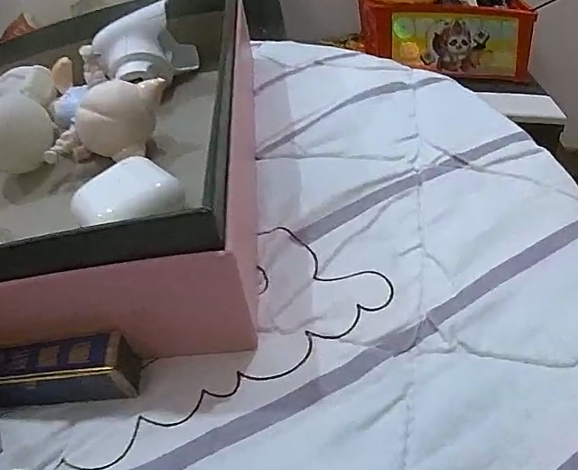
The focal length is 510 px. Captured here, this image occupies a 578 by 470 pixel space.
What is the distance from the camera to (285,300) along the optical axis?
0.583 ft

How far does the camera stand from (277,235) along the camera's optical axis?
0.660 feet

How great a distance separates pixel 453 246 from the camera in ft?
0.617

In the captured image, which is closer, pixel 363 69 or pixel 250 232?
pixel 250 232

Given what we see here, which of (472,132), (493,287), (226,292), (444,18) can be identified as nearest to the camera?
(226,292)

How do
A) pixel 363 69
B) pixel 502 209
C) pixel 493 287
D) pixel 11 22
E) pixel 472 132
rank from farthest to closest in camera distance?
pixel 11 22
pixel 363 69
pixel 472 132
pixel 502 209
pixel 493 287

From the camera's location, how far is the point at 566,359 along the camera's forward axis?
14.8 cm

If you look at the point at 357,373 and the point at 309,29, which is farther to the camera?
the point at 309,29

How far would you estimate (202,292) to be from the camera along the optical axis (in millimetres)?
146

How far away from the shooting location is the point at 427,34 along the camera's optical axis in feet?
2.862

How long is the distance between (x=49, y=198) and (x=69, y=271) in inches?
4.75

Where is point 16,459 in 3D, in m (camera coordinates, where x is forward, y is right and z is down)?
(0.139, -0.091, 0.073)

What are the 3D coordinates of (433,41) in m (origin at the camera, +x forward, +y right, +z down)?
(0.883, 0.276, -0.372)

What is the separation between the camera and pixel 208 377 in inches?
6.21

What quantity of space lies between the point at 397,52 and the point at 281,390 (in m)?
0.878

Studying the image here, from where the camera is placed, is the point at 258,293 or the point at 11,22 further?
the point at 11,22

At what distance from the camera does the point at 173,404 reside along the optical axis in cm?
15.1

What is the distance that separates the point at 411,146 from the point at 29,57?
0.851 ft

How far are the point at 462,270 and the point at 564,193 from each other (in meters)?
0.078

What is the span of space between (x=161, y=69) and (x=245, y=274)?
18.0 cm

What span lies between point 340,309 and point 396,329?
21 mm

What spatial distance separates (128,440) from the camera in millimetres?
143

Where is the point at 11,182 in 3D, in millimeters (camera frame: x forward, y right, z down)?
(256, -154, -36)
